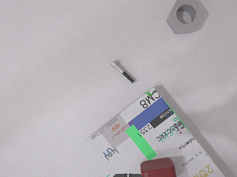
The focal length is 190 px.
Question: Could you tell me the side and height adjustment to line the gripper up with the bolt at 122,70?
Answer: 0.8 centimeters left and 9.5 centimeters up.

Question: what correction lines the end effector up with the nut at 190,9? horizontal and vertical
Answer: 8.2 centimeters right and 17.5 centimeters up.

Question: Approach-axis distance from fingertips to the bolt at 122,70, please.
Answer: 11.6 centimeters.

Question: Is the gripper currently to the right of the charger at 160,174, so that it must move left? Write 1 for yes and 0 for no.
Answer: 0

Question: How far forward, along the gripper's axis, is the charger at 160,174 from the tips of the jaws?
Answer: 6.8 centimeters.

